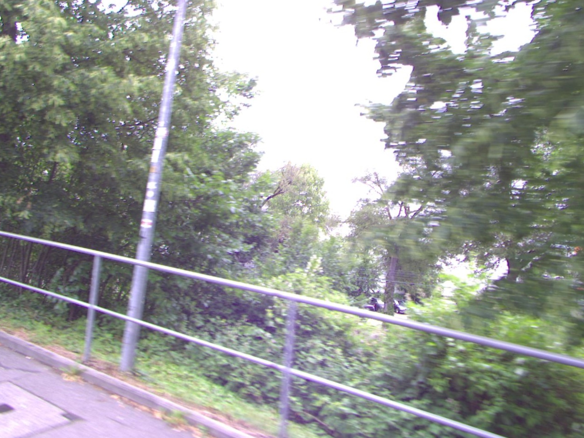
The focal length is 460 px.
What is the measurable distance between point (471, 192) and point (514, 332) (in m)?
2.60

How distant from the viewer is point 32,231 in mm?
5808

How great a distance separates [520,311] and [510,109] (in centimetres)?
124

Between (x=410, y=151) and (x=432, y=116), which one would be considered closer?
(x=432, y=116)

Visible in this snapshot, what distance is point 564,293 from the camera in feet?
7.99

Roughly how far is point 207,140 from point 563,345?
6665mm

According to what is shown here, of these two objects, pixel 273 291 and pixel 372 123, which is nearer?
pixel 372 123

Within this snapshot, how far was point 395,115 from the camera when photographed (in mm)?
3638

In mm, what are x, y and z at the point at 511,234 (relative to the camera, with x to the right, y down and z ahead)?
(1412, 97, 2932)

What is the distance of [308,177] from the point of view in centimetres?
4949

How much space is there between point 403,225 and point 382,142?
4.30 feet

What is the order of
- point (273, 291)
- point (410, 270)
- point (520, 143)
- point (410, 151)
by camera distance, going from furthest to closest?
point (273, 291)
point (410, 151)
point (410, 270)
point (520, 143)

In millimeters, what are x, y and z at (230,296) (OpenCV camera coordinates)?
(-1031, 1262, 7711)

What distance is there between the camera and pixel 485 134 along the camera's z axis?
8.75ft

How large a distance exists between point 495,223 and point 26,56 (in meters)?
4.09

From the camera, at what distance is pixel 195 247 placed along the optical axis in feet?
22.3

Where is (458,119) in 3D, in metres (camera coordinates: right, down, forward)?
(1.20, -0.69, 3.32)

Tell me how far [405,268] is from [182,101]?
4.24 metres

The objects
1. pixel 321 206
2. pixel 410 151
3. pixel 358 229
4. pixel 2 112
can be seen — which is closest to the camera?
pixel 410 151

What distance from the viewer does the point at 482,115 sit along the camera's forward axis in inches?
120

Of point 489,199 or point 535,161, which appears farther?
point 489,199

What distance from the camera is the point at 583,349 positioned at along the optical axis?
3.22 m

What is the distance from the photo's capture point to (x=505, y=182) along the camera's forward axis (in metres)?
3.14
